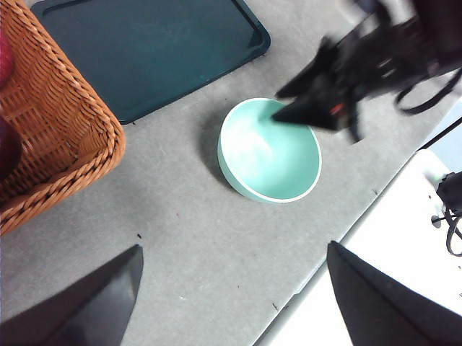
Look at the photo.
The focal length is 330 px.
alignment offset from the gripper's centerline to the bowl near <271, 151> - Right: 4.3cm, then down: 4.8cm.
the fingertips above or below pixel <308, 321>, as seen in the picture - Above.
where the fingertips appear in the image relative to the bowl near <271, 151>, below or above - Below.
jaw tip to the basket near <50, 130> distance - 27.1cm.
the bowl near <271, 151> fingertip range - 30.0cm.
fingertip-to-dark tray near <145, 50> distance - 33.8cm.
